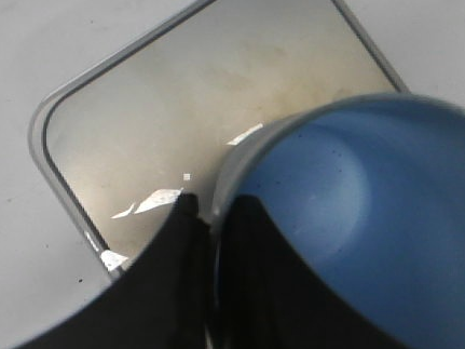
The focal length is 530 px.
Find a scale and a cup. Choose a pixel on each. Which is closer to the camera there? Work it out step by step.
Scale: at (202, 94), depth ≈ 21.3 cm
Cup: at (406, 224), depth ≈ 16.6 cm
Comparison: 16.6 < 21.3
Answer: cup
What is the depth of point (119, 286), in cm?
7.8
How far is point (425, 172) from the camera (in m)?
0.161
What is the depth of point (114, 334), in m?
0.064
